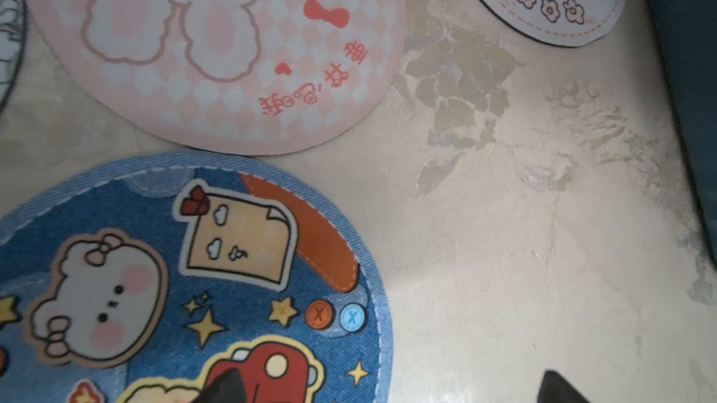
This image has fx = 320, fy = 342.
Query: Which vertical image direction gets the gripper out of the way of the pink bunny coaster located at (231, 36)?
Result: down
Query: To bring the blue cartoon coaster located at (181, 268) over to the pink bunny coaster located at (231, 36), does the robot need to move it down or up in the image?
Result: up
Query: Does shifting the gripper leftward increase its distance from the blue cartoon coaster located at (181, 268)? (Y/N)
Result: N
